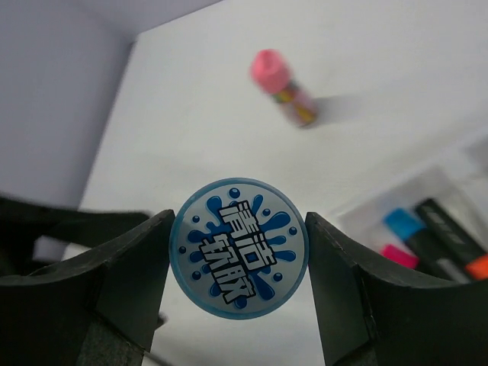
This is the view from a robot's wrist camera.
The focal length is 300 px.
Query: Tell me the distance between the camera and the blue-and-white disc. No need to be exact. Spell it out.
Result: thirteen centimetres
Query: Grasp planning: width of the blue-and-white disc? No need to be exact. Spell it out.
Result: six centimetres
